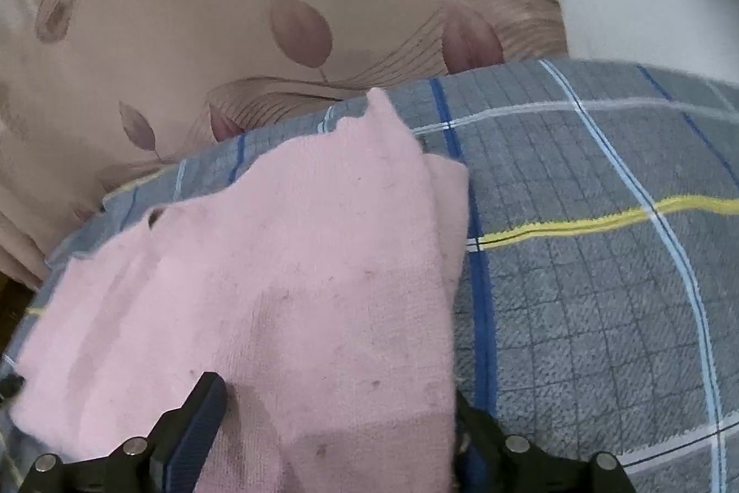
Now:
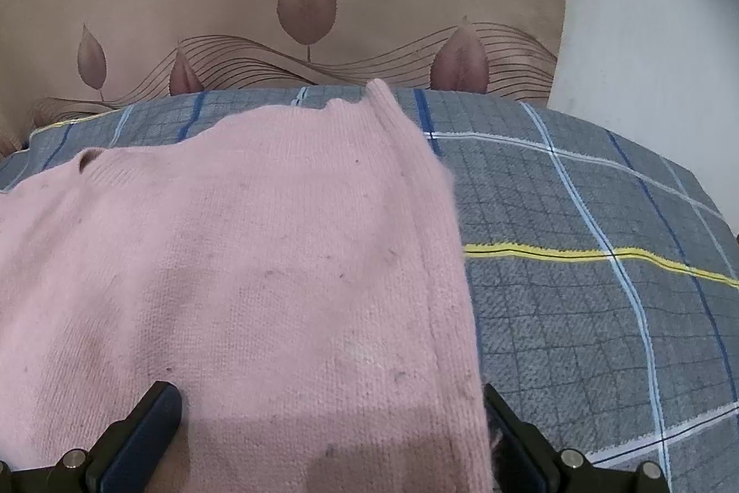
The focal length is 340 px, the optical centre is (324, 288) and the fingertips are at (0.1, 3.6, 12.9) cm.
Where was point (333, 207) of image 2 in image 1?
[333, 230]
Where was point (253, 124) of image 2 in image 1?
[274, 162]
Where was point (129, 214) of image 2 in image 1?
[184, 264]
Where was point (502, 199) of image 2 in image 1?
[522, 176]
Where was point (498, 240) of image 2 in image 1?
[517, 223]
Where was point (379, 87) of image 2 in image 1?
[375, 96]
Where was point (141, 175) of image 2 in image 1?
[193, 227]
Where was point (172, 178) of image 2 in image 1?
[215, 226]
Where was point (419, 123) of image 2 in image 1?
[435, 117]
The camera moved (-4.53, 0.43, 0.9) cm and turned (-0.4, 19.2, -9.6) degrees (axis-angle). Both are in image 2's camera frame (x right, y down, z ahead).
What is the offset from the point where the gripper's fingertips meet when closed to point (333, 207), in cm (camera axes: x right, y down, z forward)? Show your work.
Same point in image 1: (333, 230)
Lens distortion: small
Corrected for the turn = (333, 230) rotated by (0.4, -19.2, 9.6) degrees = (227, 217)
Shift in x = 227 - 333 = -106 px
Pixels from centre = 227 - 324 = -97 px
Depth = (focal length * move right - pixels from centre * move ahead) / shift = (340 * (-4.53) - (-97) * 0.9) / (-106) = (-1540.2 - (-87.3)) / (-106) = -1452.9 / (-106) = 13.7 cm
Right of the camera = (x - centre x) * depth / focal length = (333 - 324) * 13.7 / 340 = 0.4 cm
Down from the camera = (y - centre y) * depth / focal length = (207 - 288) * 13.7 / 340 = -3.3 cm
Offset = (right, down, depth) - fingertips = (0.4, -3.3, 13.7) - (0.1, 3.6, 12.9) = (0.3, -6.9, 0.8) cm
Is that point where the fingertips would close? no
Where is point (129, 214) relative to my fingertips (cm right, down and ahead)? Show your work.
Same point in image 1: (184, 264)
Lens distortion: too large to triangulate
Depth ≈ 15.5 cm
Right of the camera ≈ -10.3 cm
Down from the camera ≈ -3.9 cm
Offset = (right, down, depth) - fingertips = (-10.3, -3.9, 15.5) - (0.1, 3.6, 12.9) = (-10.4, -7.5, 2.6) cm
Is that point where the fingertips would close? no
